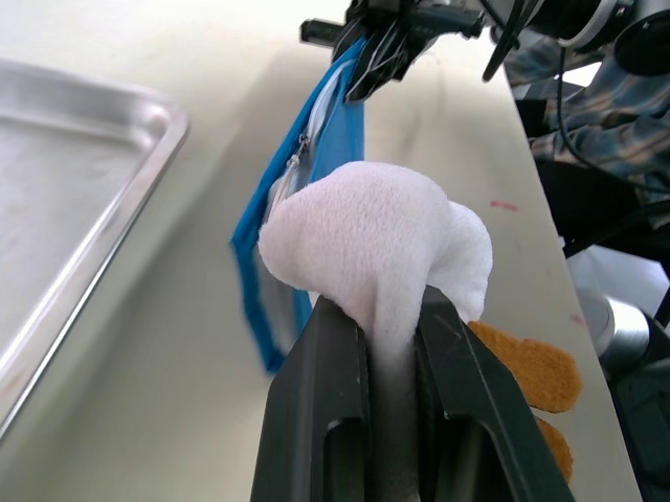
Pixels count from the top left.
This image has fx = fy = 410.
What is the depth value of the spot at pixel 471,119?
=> About 38.9 cm.
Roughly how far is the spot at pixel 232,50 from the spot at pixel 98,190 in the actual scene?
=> About 23.7 cm.
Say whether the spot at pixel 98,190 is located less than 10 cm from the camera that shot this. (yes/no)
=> No.
